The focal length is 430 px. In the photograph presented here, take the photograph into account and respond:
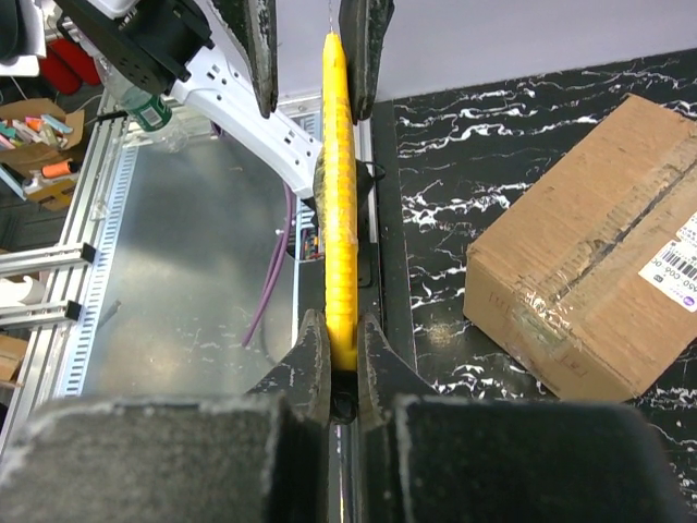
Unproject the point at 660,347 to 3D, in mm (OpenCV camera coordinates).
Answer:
(251, 66, 344)

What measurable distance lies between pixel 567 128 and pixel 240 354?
61.1 cm

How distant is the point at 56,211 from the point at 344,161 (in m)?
2.565

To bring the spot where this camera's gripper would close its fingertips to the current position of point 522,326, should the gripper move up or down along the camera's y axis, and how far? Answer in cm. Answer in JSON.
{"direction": "down", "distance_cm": 4.1}

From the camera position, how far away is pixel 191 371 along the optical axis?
622 mm

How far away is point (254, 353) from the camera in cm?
61.4

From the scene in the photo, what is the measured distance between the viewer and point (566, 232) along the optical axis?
1.314 feet

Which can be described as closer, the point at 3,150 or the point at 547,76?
the point at 547,76

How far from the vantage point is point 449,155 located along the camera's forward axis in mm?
690

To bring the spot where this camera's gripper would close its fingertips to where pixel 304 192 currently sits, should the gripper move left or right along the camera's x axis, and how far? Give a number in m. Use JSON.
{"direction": "left", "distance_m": 0.058}

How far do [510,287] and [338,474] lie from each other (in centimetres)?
31.9

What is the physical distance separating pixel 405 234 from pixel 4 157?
2.259 metres

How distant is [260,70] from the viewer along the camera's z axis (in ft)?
0.432

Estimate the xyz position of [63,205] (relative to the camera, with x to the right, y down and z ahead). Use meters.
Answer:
(-1.488, -0.312, 2.173)

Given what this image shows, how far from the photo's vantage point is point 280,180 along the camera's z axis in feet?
2.412

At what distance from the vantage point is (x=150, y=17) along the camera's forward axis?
1.337 feet

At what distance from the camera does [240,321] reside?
0.639 meters

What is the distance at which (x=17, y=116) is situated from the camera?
200.7 cm

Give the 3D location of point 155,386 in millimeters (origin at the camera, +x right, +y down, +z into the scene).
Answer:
(-291, 177, 624)

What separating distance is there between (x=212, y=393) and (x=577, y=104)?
71.7 centimetres

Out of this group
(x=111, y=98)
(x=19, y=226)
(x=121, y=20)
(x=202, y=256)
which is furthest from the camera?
(x=19, y=226)

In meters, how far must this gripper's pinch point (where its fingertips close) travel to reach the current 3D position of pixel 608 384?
0.317

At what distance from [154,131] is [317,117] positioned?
29.5 centimetres

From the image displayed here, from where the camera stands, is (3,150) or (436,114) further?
(3,150)

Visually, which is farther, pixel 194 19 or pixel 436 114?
pixel 436 114

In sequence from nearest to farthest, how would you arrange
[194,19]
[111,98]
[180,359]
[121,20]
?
1. [121,20]
2. [194,19]
3. [180,359]
4. [111,98]

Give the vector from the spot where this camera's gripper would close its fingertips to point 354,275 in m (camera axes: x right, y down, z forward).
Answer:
(0.002, -0.017, -0.024)
